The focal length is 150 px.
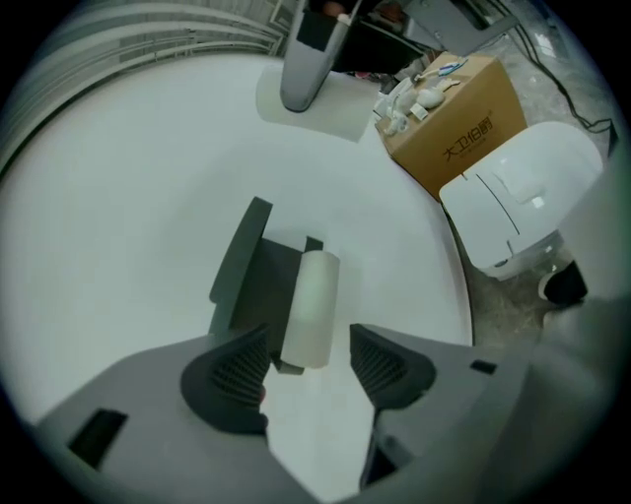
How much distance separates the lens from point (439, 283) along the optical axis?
1.446ft

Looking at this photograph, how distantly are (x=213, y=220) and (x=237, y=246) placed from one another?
0.121 meters

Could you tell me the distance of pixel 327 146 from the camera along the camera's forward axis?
16.42 inches

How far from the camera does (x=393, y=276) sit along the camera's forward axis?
325 mm

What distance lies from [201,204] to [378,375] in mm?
278

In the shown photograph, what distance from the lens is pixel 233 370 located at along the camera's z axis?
0.050m

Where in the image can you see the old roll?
[311,307]

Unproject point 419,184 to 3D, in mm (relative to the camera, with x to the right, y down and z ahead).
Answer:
(666, -432, 794)

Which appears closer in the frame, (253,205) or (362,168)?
(253,205)

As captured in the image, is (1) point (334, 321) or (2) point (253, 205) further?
(1) point (334, 321)

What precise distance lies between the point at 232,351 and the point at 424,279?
19.97 inches

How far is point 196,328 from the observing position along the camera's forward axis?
137mm

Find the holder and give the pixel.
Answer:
(251, 282)

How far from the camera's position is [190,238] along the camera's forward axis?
16.7 cm

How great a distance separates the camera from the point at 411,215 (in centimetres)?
51.7

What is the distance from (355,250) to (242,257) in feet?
0.763

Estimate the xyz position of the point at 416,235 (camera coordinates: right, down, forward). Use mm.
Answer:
(361, -57, 472)

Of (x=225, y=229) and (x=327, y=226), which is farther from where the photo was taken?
(x=327, y=226)

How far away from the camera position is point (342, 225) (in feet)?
1.000
